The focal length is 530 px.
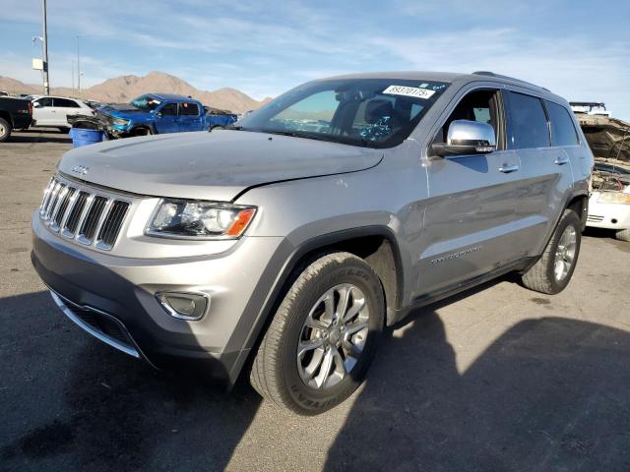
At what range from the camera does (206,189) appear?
223 centimetres

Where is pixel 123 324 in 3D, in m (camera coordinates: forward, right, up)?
(2.25, -0.82, -0.38)

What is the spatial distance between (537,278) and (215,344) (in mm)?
3615

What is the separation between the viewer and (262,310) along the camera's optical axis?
2293mm

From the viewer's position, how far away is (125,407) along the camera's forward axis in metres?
2.70

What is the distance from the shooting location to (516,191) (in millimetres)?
3824

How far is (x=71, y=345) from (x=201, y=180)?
170cm

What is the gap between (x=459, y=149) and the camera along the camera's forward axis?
3.07 metres

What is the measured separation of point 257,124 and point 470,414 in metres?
2.38

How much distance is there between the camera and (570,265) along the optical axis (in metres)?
5.20

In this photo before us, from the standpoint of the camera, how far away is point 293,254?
2334 mm

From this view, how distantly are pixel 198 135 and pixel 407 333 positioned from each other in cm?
203

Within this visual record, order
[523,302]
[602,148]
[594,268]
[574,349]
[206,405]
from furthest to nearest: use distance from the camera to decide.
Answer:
[602,148], [594,268], [523,302], [574,349], [206,405]

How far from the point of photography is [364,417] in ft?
9.13

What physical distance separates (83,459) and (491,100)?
341 centimetres

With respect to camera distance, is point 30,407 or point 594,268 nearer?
point 30,407

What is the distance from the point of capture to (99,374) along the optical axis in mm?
2984

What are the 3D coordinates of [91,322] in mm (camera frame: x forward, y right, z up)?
(2521, -1069, -411)

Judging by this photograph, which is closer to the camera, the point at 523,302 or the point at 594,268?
the point at 523,302

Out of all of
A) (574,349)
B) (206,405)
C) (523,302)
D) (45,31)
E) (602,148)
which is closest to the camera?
(206,405)

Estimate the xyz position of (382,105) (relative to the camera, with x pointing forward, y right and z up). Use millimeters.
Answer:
(3469, 443, 857)

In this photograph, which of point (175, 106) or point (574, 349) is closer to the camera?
point (574, 349)

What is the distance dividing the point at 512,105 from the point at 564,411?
7.36 ft
